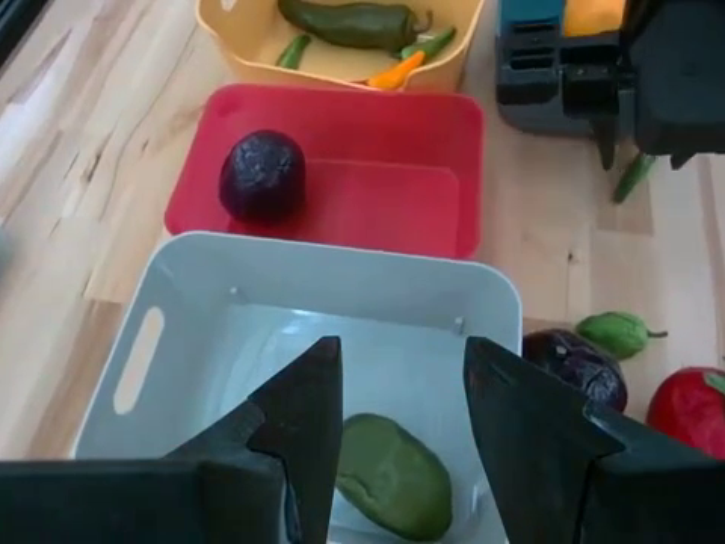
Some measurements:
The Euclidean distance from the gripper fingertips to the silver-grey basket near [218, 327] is 23.4 cm.
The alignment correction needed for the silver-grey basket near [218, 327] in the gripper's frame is 10.2 cm left and 8.4 cm down.
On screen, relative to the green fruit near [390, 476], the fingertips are higher.
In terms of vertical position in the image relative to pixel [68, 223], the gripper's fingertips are further down.
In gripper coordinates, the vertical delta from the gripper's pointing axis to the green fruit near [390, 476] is 11.4 cm down.
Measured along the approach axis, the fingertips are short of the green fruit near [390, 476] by 9.0 cm.
